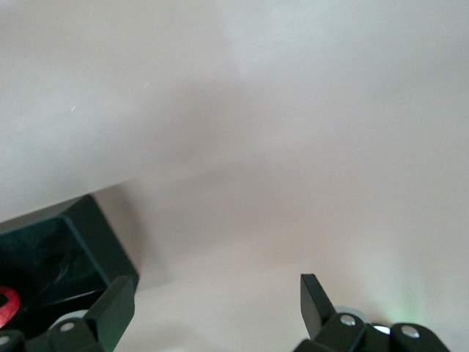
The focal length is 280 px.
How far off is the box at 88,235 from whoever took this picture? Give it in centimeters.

48.5 cm

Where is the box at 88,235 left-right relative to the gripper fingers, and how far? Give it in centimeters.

left by 24.1 cm

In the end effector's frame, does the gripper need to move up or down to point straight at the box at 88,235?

down

